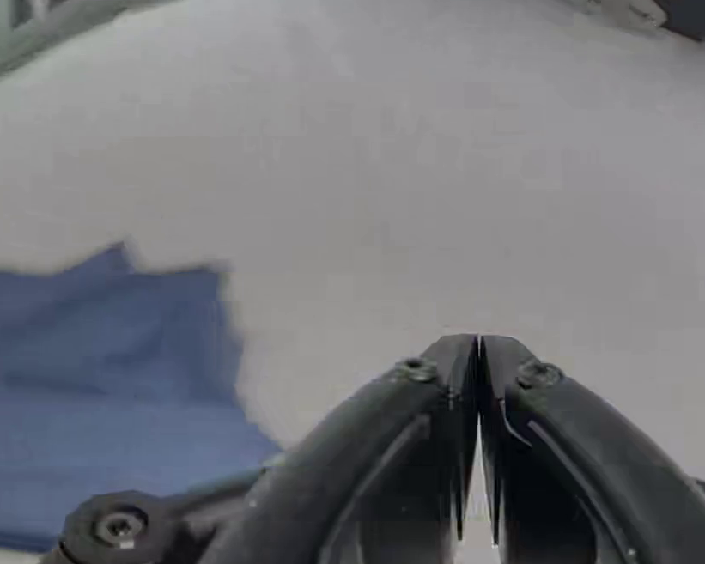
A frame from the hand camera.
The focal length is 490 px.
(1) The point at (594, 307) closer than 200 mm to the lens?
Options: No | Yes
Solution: No
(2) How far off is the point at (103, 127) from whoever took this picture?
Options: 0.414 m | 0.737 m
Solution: 0.414 m
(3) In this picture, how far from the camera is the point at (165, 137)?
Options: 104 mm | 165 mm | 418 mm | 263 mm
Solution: 418 mm
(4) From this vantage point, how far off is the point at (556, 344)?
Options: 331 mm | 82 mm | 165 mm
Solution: 331 mm
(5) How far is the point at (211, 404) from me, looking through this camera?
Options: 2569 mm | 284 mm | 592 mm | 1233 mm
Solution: 284 mm
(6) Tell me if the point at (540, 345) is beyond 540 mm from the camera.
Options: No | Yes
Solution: No
